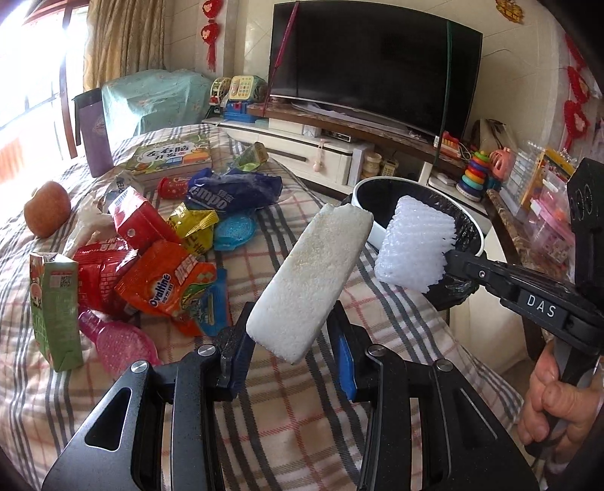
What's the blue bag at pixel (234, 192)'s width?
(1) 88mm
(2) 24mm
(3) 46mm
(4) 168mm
3
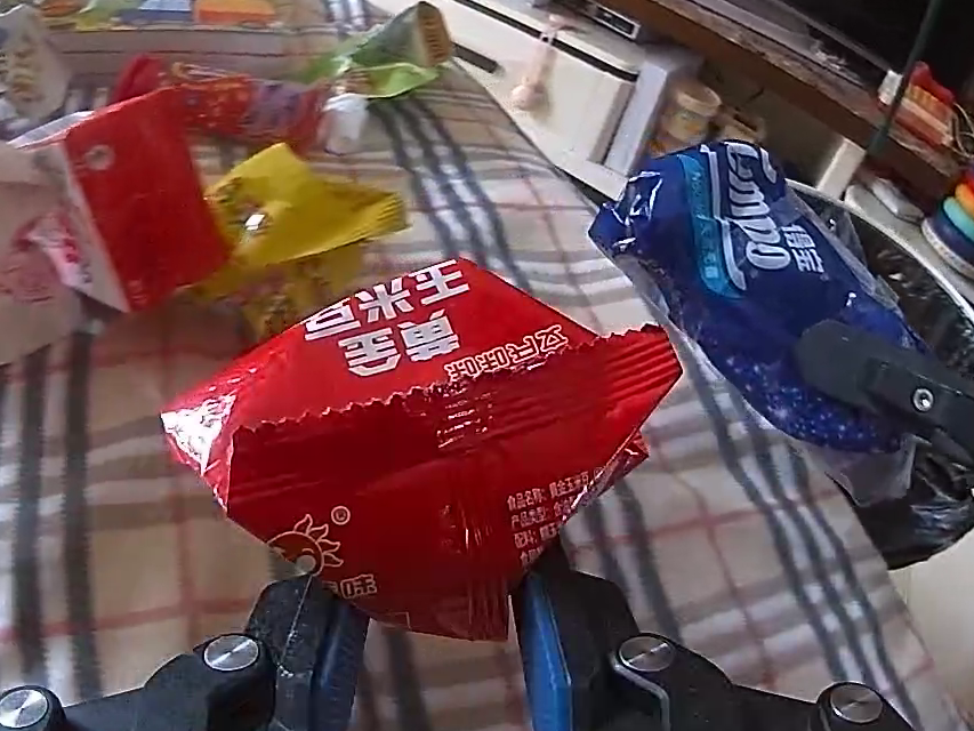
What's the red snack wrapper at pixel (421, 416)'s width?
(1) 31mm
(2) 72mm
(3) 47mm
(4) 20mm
3
